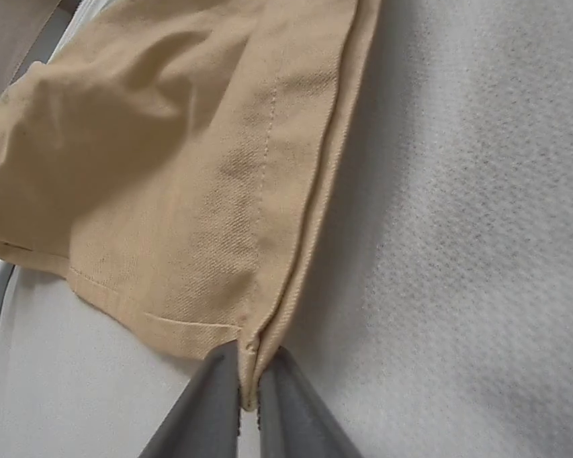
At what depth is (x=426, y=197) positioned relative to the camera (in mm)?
81

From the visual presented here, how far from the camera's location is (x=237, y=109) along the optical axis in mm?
100

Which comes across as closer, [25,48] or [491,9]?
[491,9]

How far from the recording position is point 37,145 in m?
0.173

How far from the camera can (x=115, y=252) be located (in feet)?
0.558

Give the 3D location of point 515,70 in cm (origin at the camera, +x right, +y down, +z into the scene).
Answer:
(5.7, -3.5, 7.1)

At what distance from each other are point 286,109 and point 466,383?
78 mm

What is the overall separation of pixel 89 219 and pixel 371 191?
0.582 ft

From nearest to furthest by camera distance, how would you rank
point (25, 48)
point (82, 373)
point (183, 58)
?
point (183, 58) → point (82, 373) → point (25, 48)

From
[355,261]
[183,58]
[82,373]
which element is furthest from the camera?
[82,373]

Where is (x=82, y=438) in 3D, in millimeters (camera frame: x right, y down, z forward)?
(-101, 115, 154)

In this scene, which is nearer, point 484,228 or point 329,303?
point 484,228

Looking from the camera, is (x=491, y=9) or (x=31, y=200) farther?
(x=31, y=200)

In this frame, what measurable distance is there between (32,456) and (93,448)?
10.4cm

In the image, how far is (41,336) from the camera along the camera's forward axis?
0.229m

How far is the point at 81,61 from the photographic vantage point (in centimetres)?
16.3

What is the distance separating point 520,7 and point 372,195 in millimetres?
65

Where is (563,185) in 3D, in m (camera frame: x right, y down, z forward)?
(0.056, -0.006, 0.061)

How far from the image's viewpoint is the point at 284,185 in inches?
3.56

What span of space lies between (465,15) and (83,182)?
207 mm

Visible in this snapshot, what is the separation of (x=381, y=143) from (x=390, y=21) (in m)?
0.045

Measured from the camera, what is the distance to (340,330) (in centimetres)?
8.7

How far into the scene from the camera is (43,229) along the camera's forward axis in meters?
0.209
